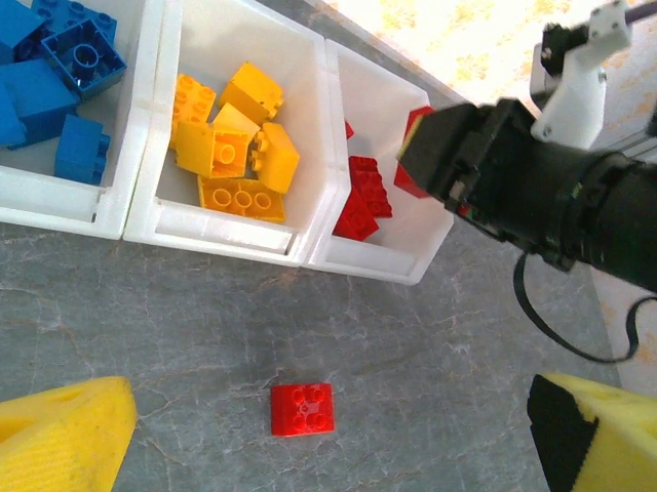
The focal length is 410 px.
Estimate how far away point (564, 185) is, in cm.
20.0
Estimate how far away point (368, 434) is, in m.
0.311
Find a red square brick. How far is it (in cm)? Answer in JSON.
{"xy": [302, 409], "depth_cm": 26.7}
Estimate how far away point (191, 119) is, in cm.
30.2
